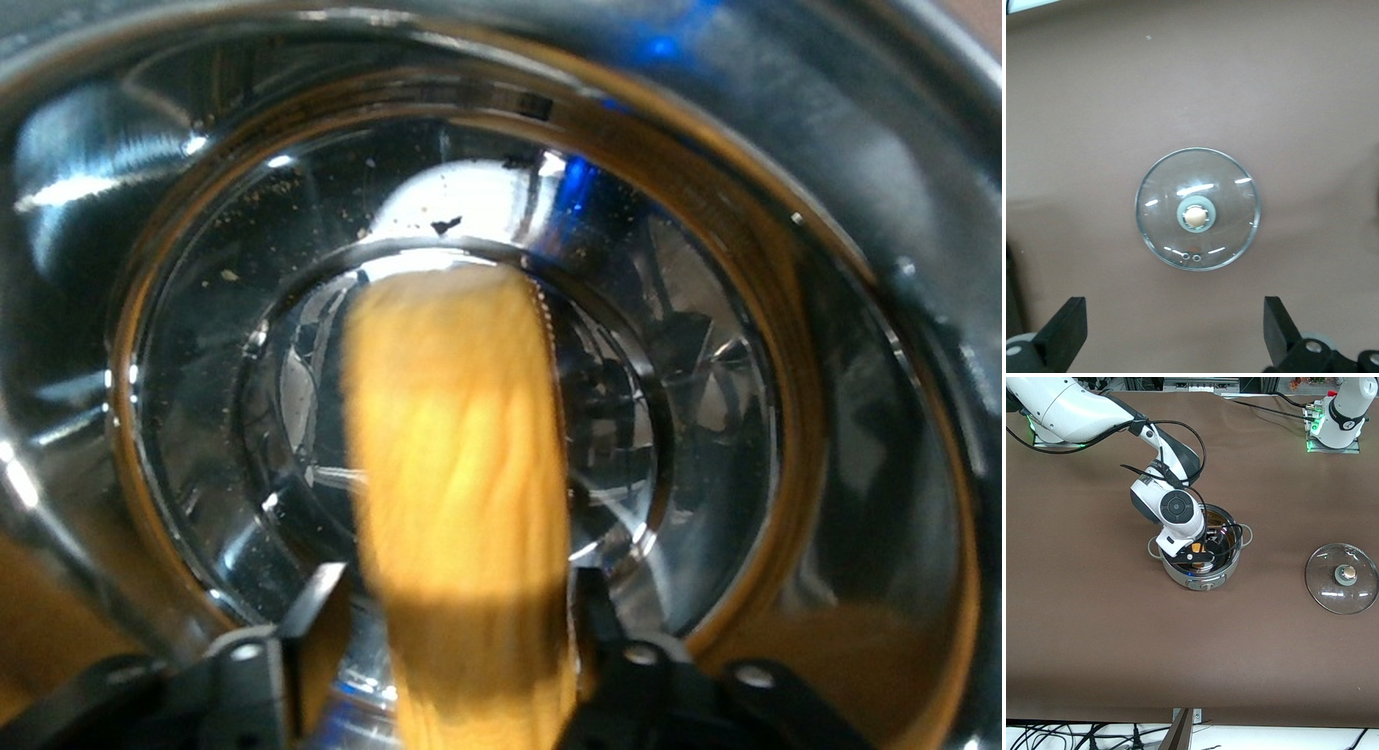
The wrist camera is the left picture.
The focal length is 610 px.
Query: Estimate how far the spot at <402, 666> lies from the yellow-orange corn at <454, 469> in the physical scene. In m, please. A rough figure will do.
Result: 0.06 m
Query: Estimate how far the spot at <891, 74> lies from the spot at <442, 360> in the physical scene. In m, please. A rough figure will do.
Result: 0.09 m
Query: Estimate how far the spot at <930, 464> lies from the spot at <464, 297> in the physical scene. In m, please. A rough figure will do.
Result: 0.11 m
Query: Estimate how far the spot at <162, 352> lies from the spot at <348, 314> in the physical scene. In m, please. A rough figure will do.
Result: 0.06 m
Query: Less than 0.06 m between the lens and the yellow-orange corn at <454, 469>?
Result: Nope
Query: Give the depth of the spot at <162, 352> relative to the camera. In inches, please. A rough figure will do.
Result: 8 in
